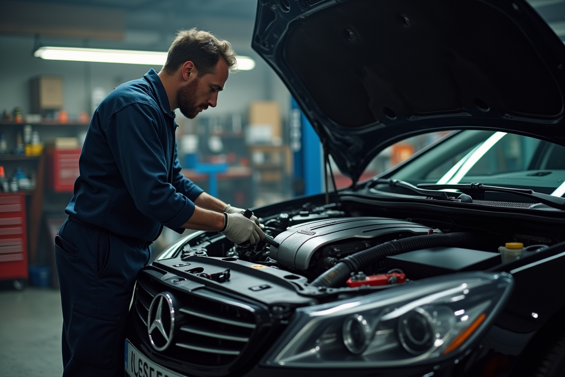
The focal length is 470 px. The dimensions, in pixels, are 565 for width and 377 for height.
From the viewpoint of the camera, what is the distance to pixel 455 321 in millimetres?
1012

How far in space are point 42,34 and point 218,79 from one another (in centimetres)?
501

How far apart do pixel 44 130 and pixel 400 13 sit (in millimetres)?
5808

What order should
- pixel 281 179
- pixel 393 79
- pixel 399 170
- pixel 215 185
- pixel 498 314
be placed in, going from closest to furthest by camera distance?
pixel 498 314
pixel 393 79
pixel 399 170
pixel 215 185
pixel 281 179

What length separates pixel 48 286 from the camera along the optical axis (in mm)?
4801

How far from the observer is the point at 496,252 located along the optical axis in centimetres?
158

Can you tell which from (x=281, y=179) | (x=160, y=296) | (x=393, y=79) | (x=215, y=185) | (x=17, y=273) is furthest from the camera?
(x=281, y=179)

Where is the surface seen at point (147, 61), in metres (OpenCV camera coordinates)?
(-1.74, -1.64, 6.13)

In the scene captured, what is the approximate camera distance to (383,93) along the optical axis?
6.68 feet

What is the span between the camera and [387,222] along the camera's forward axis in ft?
5.68

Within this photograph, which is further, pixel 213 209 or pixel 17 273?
pixel 17 273

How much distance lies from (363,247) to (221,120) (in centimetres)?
742

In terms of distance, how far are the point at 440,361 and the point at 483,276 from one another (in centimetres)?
23

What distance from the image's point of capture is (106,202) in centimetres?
159

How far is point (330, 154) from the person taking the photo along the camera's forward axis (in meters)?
2.45

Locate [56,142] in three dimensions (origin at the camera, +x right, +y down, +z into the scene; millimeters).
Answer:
(-2620, -537, 5496)

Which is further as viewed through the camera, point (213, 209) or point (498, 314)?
point (213, 209)

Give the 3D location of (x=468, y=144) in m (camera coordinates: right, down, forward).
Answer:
(0.91, -0.21, 2.32)

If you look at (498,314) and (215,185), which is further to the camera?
(215,185)

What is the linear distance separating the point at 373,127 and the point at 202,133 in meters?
6.24

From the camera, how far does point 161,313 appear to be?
1.33 m

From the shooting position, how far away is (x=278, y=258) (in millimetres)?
1594

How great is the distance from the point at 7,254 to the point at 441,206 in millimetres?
4308
